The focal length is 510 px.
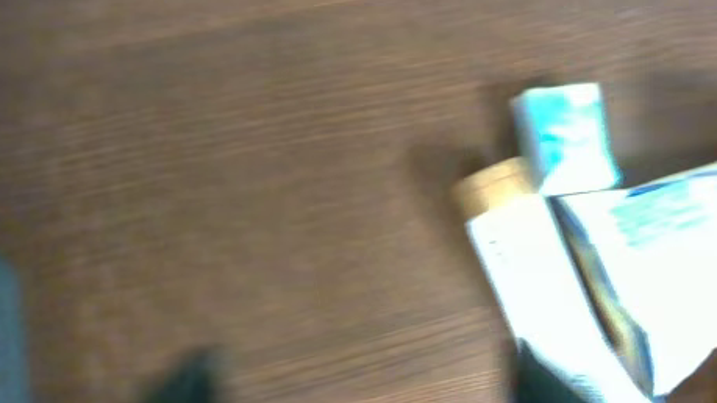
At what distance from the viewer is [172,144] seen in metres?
0.365

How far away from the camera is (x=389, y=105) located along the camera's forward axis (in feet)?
1.213

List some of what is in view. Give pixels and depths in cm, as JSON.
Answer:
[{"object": "tube", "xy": [536, 242], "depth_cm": 30.6}]

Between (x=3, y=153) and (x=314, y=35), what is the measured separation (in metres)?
0.240

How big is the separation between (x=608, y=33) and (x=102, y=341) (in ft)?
1.402

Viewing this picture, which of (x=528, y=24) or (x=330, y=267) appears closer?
(x=330, y=267)

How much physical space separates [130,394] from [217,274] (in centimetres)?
9.6

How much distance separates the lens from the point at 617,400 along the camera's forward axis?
29.0 cm

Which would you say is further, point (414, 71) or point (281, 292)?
point (414, 71)

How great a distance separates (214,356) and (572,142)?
0.277 m

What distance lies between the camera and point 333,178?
362mm

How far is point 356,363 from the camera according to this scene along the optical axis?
34.3cm

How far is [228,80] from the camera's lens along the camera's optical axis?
373 mm

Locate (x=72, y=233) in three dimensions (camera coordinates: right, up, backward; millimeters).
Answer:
(-200, -22, -356)

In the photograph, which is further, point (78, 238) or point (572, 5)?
point (572, 5)

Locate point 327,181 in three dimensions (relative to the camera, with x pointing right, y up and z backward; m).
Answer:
(-0.022, 0.014, -0.361)

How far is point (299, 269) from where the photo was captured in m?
0.352

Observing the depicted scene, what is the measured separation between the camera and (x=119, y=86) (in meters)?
0.372
